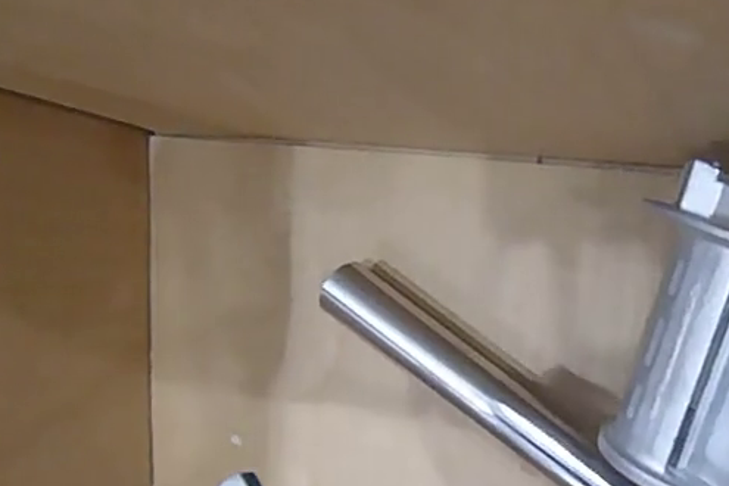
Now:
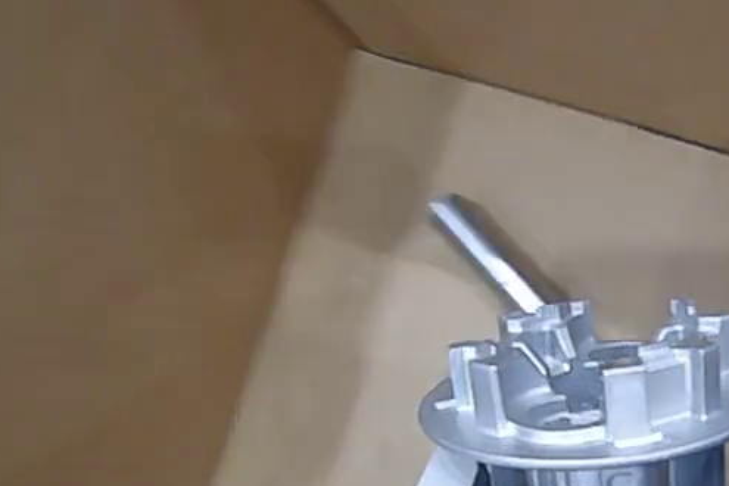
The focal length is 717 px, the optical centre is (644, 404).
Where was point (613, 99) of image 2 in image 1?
[489, 138]
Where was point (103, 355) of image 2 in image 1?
out of view
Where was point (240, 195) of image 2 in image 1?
[49, 395]
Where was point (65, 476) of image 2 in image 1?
out of view
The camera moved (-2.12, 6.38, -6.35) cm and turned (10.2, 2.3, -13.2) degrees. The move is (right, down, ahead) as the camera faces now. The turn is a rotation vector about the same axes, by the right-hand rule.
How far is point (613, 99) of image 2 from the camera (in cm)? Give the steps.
Match in image 1: (489, 138)
Lens distortion: too large to triangulate
Estimated depth ≈ 23.9 cm
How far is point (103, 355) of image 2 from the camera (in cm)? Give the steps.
Match in image 1: out of view, so can't triangulate
Estimated depth ≈ 20.7 cm
